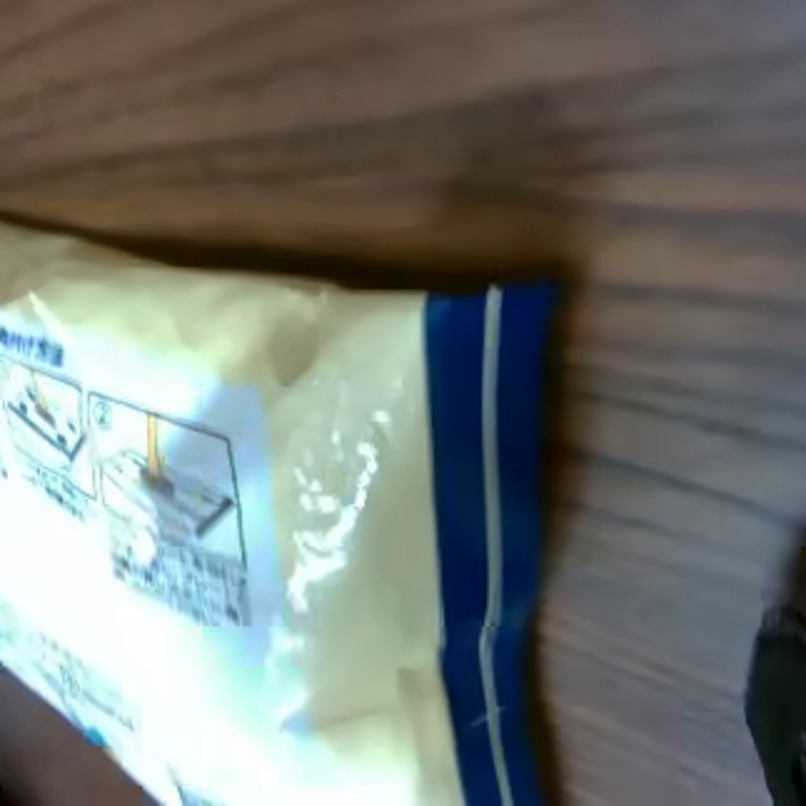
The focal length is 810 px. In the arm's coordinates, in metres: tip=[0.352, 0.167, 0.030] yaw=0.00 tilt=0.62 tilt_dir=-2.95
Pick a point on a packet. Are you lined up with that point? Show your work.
Packet: pixel (203, 460)
Spot straight below the gripper: (438, 552)
Gap right in the picture ≈ -0.038 m
Gap up in the picture ≈ 0.003 m
Picture right, in the arm's axes = (cos(yaw), sin(yaw)) = (cos(0.00), sin(0.00)) = (1.000, 0.000)
Picture up, in the arm's axes = (-sin(yaw), cos(yaw)) = (0.000, 1.000)
Move = gap right · picture right + gap up · picture up = -0.038 · (1.000, 0.000) + 0.003 · (0.000, 1.000) = (-0.038, 0.003) m
Goal = tip + move = (0.352, 0.167) + (-0.038, 0.003) = (0.314, 0.170) m
Length of the move = √((-0.038)² + 0.003²) = 0.038 m
Lined up (within 0.02 m)? 0.038 ≥ 0.02, so no
